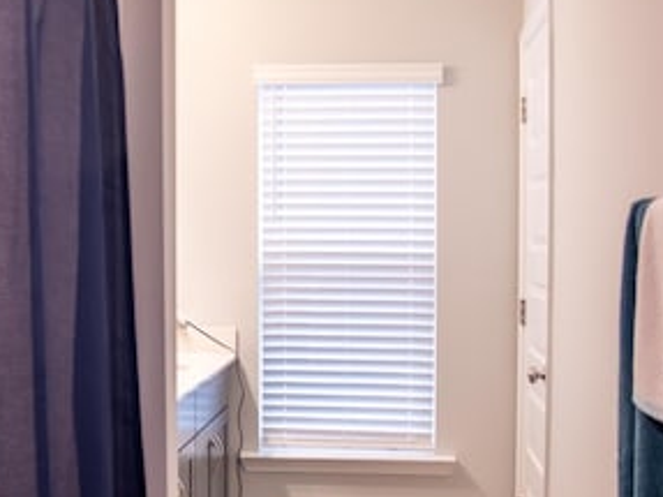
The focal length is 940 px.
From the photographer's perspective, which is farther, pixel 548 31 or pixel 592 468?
pixel 548 31

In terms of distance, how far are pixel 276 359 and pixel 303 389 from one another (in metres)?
0.18

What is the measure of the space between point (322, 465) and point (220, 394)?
0.60m

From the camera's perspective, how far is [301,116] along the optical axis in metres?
4.07

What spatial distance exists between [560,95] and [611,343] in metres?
1.10

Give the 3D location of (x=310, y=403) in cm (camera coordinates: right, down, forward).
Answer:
(-9, 68, 410)

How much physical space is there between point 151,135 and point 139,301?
319 mm

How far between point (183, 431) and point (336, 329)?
1.18 meters

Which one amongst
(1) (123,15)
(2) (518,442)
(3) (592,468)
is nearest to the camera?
(1) (123,15)

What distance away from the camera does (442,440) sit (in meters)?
4.08

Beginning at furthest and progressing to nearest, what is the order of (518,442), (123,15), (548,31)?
(518,442) → (548,31) → (123,15)

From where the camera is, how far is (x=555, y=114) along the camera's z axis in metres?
3.14

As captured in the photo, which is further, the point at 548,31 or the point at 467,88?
the point at 467,88

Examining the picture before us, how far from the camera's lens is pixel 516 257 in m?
4.05

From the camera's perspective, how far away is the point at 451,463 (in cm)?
403

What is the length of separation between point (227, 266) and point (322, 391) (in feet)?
2.24

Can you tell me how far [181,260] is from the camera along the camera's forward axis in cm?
412

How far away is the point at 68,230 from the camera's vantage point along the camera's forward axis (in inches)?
54.0

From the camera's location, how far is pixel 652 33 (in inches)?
76.0

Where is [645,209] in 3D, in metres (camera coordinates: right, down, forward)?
(0.53, -0.07, 1.68)

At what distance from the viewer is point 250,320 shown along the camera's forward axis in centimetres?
408

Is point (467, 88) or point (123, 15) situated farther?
point (467, 88)

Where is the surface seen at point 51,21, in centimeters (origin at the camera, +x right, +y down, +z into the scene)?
(-41, -33, 135)
